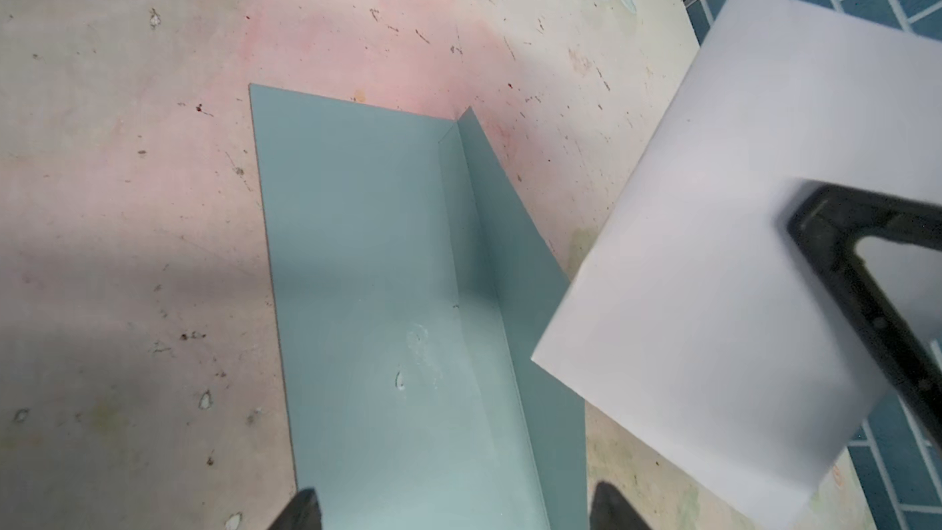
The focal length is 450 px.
measured fingertip distance to the flat-lying envelope seen at (694,334):
9.2 cm
